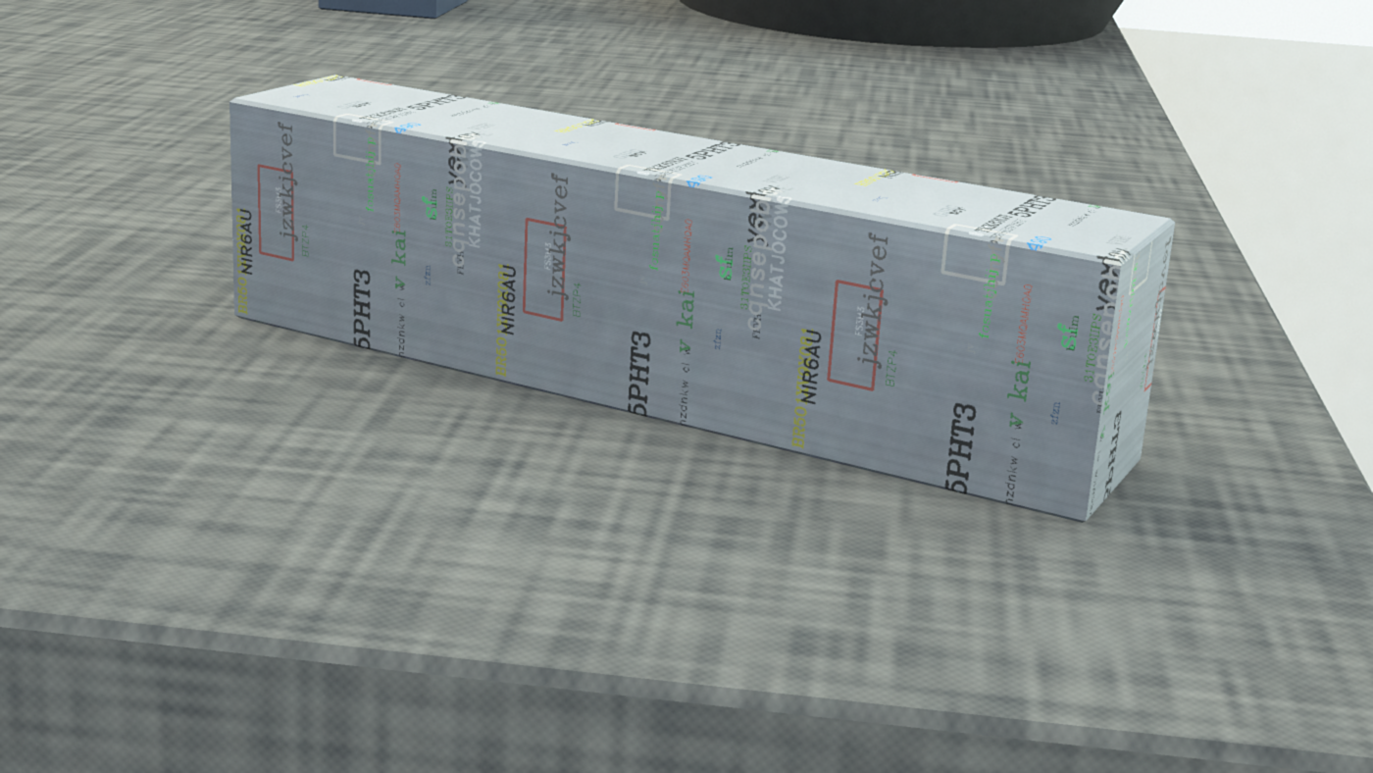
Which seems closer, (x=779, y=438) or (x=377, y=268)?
(x=779, y=438)

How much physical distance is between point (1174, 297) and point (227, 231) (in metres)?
0.233

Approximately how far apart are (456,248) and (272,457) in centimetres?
6.3

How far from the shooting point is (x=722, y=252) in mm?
359

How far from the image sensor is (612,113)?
63.9cm

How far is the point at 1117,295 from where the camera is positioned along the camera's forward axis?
1.072 ft

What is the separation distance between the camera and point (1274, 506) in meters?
0.354

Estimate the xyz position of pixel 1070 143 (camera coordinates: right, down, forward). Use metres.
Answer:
(0.125, -0.079, 0.635)

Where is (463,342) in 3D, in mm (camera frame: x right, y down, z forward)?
(-45, -9, 393)

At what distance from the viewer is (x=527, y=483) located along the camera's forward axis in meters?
0.344

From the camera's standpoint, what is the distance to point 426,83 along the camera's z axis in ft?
2.187

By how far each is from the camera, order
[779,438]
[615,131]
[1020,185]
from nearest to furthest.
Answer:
[779,438]
[615,131]
[1020,185]

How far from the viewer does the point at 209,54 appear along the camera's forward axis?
2.275ft

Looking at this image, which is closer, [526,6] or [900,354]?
[900,354]

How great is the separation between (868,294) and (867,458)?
0.031 metres

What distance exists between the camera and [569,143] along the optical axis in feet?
1.255

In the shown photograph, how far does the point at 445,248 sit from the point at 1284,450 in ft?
0.556
